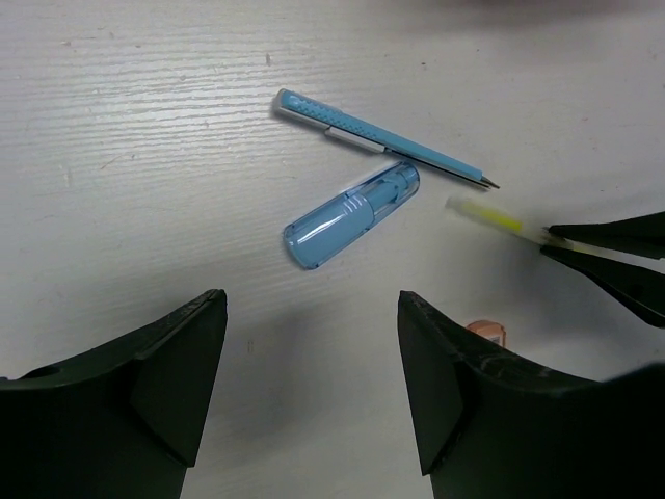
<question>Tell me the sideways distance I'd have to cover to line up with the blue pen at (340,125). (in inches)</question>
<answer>Right: 0.5 inches</answer>
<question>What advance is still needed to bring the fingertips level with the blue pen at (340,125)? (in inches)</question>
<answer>4.0 inches</answer>
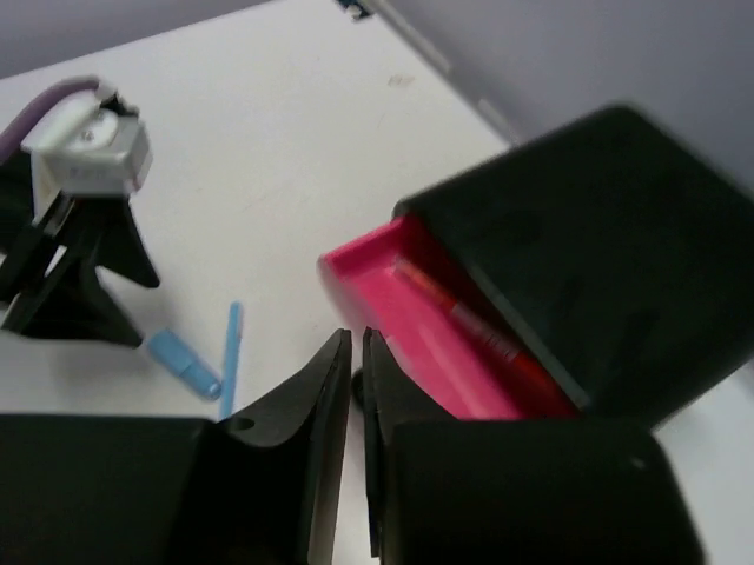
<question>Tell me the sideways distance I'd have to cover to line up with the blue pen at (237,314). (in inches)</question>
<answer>Left: 5.0 inches</answer>
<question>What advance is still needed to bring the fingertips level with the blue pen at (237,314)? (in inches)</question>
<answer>6.9 inches</answer>
